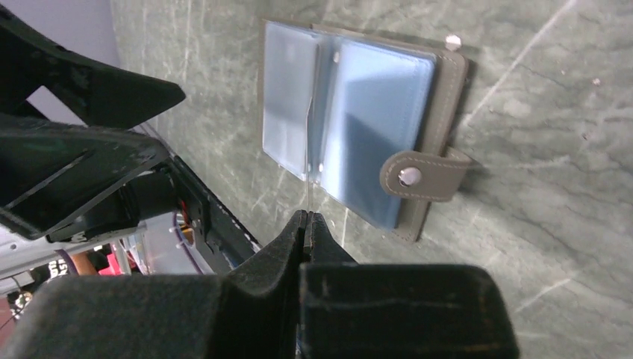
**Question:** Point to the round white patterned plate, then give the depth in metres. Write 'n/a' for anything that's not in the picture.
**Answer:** n/a

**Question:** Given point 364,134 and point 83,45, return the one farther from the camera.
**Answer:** Point 83,45.

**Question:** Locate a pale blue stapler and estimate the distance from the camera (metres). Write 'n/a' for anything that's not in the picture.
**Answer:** n/a

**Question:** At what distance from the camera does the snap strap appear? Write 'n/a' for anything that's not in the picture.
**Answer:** Approx. 0.132 m.

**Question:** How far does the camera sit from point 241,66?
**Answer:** Approx. 0.278 m.

